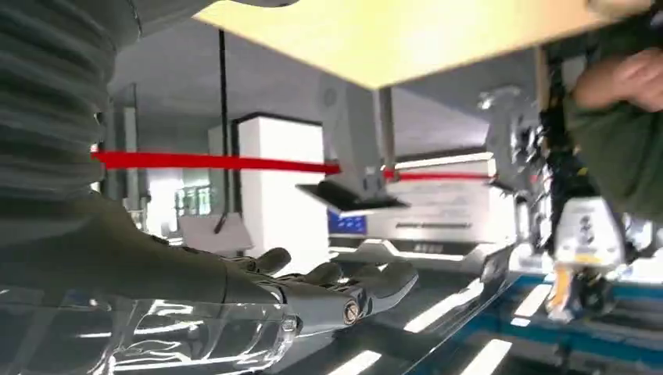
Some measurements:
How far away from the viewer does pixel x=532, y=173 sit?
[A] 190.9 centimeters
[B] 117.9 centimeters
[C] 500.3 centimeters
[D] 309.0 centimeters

A

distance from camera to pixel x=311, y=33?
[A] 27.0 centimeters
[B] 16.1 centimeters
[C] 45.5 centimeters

C

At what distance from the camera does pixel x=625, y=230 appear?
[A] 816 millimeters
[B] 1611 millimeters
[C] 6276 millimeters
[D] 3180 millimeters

B

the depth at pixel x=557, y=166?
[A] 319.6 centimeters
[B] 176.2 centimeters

B

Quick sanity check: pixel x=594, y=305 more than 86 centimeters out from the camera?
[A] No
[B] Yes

B

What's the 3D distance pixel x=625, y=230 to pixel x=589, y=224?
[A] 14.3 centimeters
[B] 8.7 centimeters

A

